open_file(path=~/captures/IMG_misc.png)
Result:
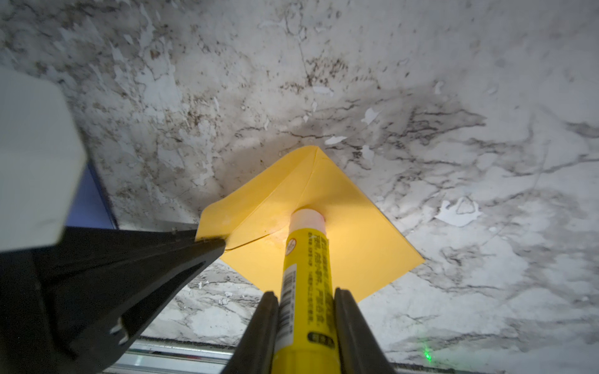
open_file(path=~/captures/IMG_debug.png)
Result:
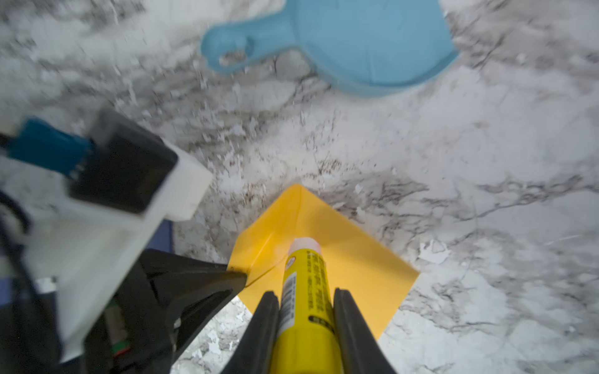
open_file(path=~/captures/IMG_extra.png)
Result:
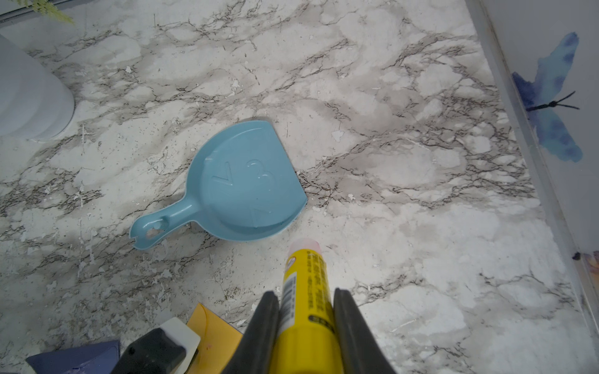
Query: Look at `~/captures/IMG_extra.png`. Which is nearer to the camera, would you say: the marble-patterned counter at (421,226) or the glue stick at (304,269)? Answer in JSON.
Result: {"result": "glue stick"}
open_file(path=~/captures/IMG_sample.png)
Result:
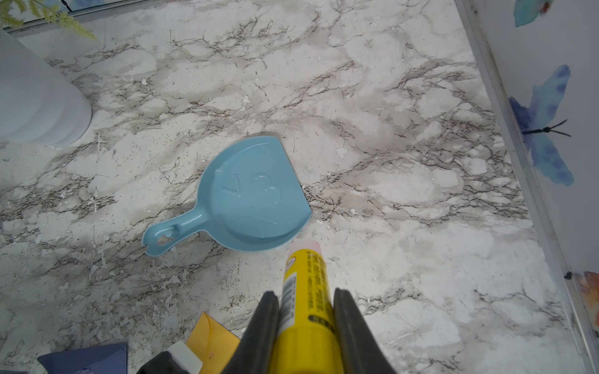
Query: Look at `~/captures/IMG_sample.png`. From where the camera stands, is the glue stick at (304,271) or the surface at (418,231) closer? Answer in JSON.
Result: {"result": "glue stick at (304,271)"}
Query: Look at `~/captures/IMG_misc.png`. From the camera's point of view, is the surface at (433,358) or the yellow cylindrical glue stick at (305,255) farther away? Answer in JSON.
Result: {"result": "surface at (433,358)"}
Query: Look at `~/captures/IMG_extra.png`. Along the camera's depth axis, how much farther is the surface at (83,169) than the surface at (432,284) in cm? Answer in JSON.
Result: {"result_cm": 6.7}
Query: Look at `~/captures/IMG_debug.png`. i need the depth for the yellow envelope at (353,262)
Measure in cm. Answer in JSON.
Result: {"result_cm": 15.0}
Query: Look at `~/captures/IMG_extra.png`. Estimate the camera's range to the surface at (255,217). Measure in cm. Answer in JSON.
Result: {"result_cm": 27.0}
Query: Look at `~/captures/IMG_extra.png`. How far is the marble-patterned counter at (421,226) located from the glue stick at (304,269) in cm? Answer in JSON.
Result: {"result_cm": 21.4}
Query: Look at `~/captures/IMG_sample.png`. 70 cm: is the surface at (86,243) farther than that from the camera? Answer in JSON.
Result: {"result": false}
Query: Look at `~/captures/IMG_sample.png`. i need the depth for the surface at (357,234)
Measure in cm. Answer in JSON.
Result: {"result_cm": 27.3}
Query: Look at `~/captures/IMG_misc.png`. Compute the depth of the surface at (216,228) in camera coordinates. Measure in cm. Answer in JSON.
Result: {"result_cm": 12.7}
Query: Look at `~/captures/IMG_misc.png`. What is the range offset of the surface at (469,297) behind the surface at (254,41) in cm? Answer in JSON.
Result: {"result_cm": 5.5}
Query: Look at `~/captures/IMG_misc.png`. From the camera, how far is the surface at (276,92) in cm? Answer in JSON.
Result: {"result_cm": 11.2}
